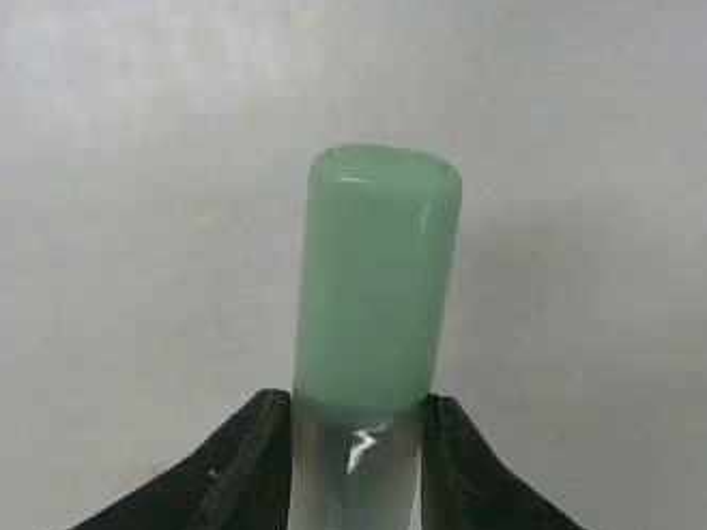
how far apart the pale green cap at pixel <377, 277> and pixel <656, 207>
Answer in centimetres. Format: JSON
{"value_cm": 10.3}

How far is it from pixel <280, 252> over to pixel <9, 507>, in centimetres? Format: JSON
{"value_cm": 10.8}

How much distance lies between pixel <295, 243> and pixel <39, 43>, point to point, in centimetres? Format: JSON
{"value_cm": 8.2}

Q: distance between pixel <471, 481> and pixel <540, 22>, in centimetres? Format: JSON
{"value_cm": 14.1}

What is the distance between the camera and the pale green cap at pixel <377, 277>, in centimetres? Format: JSON
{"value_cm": 13.9}

